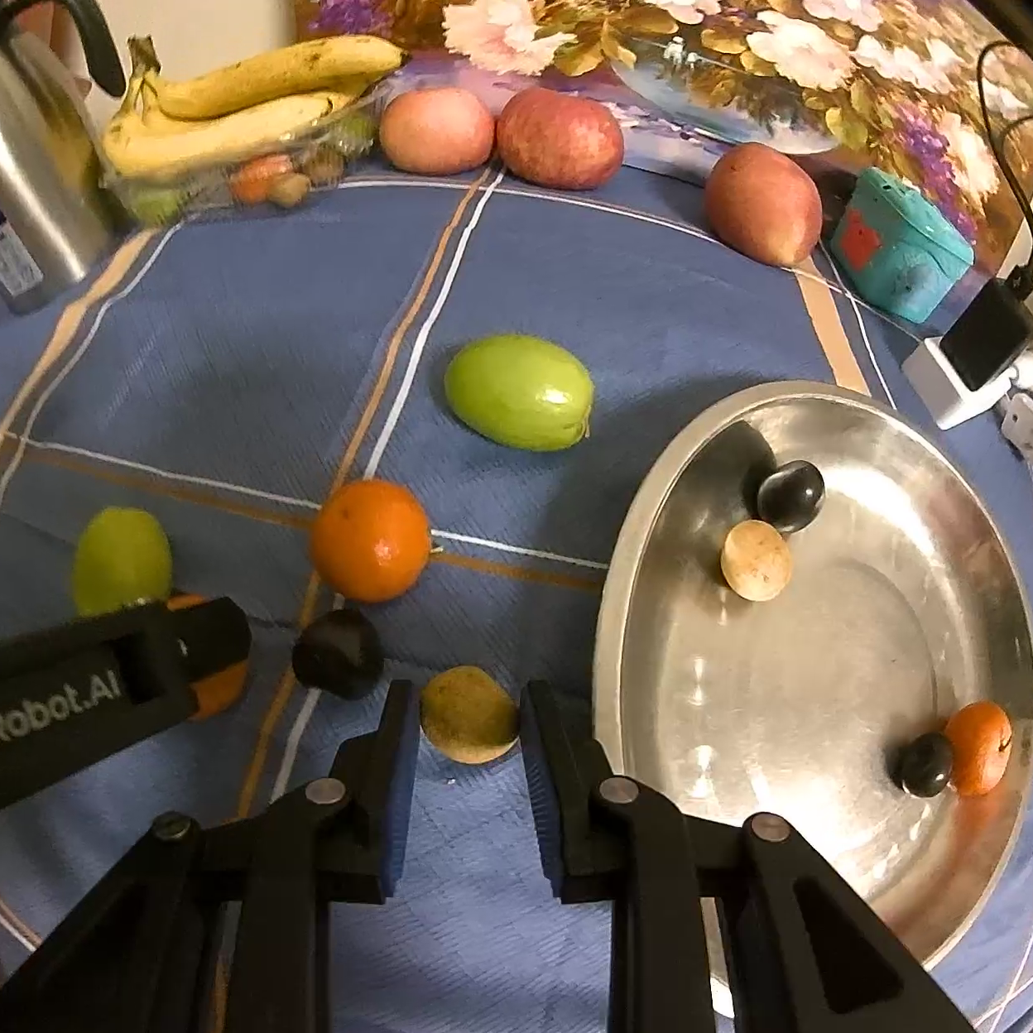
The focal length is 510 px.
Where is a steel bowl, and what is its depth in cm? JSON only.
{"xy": [785, 704], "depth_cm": 14.4}
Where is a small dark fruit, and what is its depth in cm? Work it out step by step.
Position in the image: (339, 652)
Opposite edges: (299, 637), (382, 664)
Span in pixels = √((382 - 299)² + (664 - 637)²) = 87 px
Real span ≈ 2.5 cm
Distance = focal length × real span / span in pixels = 510 × 2.5 / 87 = 14.7 cm
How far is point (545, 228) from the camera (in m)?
0.22
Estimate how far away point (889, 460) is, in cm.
15.6
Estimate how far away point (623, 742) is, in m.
0.11
